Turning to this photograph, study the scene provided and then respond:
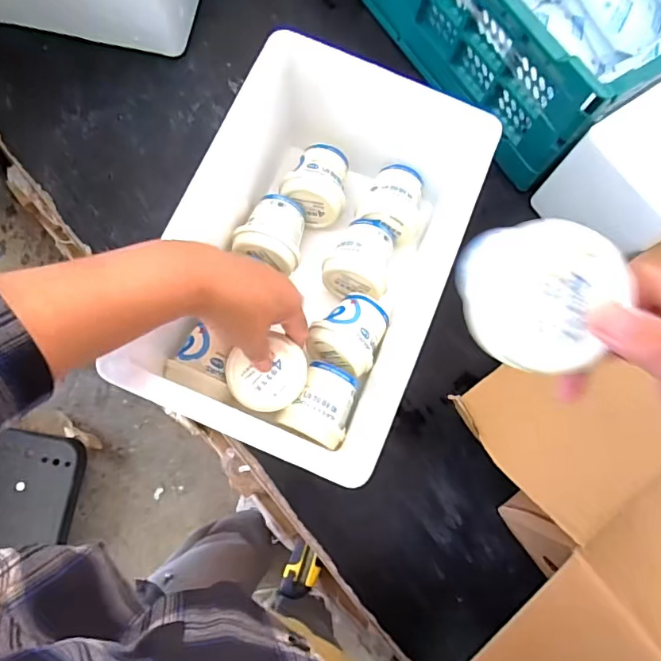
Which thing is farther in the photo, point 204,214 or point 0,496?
point 0,496

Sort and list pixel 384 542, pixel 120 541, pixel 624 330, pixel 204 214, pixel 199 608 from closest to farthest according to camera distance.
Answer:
pixel 624 330, pixel 199 608, pixel 204 214, pixel 384 542, pixel 120 541

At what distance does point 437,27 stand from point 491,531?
0.556 m

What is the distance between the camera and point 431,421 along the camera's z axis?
0.546 metres

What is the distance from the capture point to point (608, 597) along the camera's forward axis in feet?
1.195

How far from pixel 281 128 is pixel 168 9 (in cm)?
20.8

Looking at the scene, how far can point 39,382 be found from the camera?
0.948 feet

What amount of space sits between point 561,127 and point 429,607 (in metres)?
0.494

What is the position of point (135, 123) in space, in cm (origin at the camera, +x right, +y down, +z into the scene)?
(-22.9, -24.3, 59.9)

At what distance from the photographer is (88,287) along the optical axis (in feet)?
0.974

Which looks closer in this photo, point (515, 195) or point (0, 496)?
point (515, 195)

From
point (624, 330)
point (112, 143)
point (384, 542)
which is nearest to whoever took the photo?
point (624, 330)

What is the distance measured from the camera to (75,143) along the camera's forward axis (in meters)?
0.587

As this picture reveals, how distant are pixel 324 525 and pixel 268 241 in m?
0.289

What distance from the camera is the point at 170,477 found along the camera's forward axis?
50.08 inches

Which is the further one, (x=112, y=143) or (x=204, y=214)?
(x=112, y=143)

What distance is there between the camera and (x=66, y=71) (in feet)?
1.976

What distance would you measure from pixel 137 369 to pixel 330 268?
212 millimetres

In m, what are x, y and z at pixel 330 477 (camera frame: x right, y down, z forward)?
(0.000, 0.108, 0.376)

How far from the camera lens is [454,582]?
511 mm

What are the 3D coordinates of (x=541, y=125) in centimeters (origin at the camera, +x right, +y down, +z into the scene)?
(21.5, -21.0, 52.0)

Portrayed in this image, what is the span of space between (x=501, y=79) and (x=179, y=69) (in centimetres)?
37.7

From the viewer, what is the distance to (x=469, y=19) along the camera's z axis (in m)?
0.532
